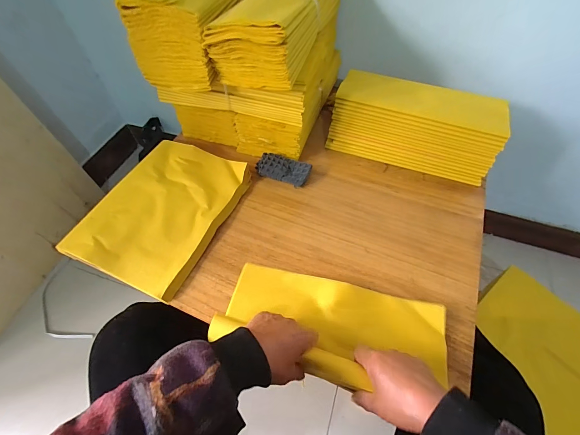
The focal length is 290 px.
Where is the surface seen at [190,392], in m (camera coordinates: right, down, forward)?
(-0.088, 0.155, 0.254)

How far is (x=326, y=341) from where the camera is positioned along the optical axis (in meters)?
0.412

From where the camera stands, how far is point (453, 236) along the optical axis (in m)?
0.510

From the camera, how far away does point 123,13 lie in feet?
1.484

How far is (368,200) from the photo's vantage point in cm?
55.6

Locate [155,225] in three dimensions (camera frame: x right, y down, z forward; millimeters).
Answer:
(-238, 13, 508)

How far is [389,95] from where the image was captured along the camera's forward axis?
0.540 metres

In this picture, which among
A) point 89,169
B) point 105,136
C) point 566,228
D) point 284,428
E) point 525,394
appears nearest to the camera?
point 525,394

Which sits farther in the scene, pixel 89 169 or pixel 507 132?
pixel 89 169

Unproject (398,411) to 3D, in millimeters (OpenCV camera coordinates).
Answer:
(112, 200, 295)

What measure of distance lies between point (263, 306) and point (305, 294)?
0.067 m

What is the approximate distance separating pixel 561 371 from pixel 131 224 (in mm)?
966

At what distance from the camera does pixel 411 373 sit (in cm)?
30.9

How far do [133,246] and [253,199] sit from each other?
225mm

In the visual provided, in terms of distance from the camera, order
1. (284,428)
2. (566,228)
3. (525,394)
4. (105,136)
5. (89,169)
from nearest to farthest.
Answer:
1. (525,394)
2. (284,428)
3. (566,228)
4. (89,169)
5. (105,136)

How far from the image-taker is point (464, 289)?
1.485 feet

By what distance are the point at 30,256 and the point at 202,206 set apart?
71.4 cm

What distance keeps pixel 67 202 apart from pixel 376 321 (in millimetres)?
1055

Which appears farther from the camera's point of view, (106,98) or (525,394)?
(106,98)

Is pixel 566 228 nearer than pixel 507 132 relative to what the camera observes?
No

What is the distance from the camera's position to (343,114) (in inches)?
22.96

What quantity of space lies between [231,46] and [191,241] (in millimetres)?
320

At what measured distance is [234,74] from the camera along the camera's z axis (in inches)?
19.20
